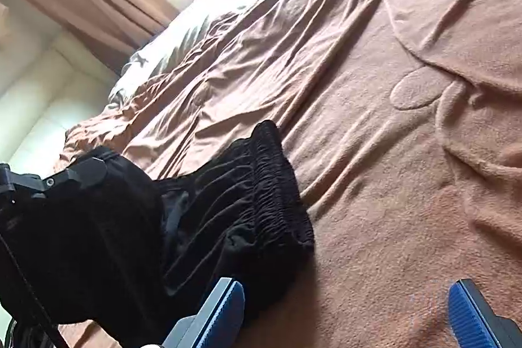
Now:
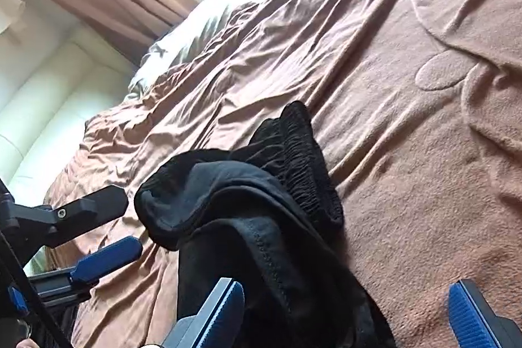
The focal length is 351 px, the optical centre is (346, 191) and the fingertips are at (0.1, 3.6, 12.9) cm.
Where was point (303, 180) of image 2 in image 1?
[270, 202]
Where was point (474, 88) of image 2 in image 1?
[449, 108]
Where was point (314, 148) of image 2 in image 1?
[284, 169]
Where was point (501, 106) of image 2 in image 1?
[477, 127]
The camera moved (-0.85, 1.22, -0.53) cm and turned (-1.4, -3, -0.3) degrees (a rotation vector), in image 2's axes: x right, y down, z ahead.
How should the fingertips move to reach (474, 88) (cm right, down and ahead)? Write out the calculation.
Match in image 1: (449, 108)
Lens distortion: too large to triangulate
Estimated depth ≈ 26.9 cm
Right of the camera ≈ 10.7 cm
Down from the camera ≈ -8.6 cm
From the fingertips = (right, down, depth) - fingertips = (10.7, -8.6, 26.9) - (0.1, 3.6, 12.9) = (10.6, -12.2, 14.0) cm
Between the fingers? no
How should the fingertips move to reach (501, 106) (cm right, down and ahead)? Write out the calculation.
Match in image 1: (477, 127)
Lens distortion: too large to triangulate
Estimated depth ≈ 25.2 cm
Right of the camera ≈ 12.3 cm
Down from the camera ≈ -6.8 cm
From the fingertips = (right, down, depth) - fingertips = (12.3, -6.8, 25.2) - (0.1, 3.6, 12.9) = (12.2, -10.4, 12.3) cm
Between the fingers? no
